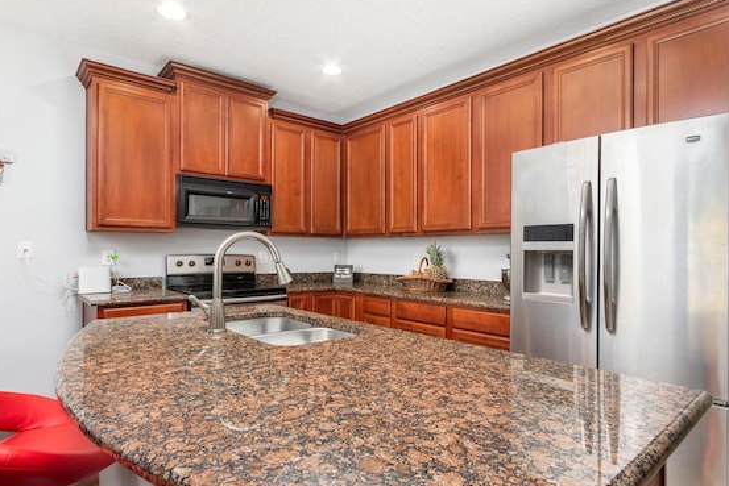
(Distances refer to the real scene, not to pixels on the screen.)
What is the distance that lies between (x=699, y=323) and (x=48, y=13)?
3.89 m

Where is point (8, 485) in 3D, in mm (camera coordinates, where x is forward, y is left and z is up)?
(913, 772, -527)

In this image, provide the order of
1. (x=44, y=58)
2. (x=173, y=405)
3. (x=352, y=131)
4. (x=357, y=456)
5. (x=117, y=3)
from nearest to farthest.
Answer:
1. (x=357, y=456)
2. (x=173, y=405)
3. (x=117, y=3)
4. (x=44, y=58)
5. (x=352, y=131)

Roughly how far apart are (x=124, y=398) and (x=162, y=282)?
2879 mm

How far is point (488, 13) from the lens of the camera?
8.39ft

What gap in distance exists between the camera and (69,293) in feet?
9.98

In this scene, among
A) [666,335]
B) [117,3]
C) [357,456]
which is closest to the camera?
[357,456]

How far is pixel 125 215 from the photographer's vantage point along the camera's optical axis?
299cm

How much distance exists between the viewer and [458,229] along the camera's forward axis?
315 centimetres

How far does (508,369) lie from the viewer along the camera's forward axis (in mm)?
1034

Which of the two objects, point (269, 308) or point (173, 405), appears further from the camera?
point (269, 308)

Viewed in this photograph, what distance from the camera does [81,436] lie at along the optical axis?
3.76 ft

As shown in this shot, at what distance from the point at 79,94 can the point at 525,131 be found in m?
3.21

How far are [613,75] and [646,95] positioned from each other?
229 mm

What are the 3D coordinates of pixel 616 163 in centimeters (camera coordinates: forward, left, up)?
(193, -118, 37)

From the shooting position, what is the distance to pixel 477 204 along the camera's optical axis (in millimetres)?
3018

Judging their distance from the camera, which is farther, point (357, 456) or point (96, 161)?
point (96, 161)

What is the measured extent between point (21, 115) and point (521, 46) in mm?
3512

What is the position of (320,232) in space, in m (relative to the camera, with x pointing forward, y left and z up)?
(4.10, 0.42, 0.10)

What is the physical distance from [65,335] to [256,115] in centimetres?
220

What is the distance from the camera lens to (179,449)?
595 mm

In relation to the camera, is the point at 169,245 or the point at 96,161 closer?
the point at 96,161

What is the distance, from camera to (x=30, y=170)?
2939 millimetres
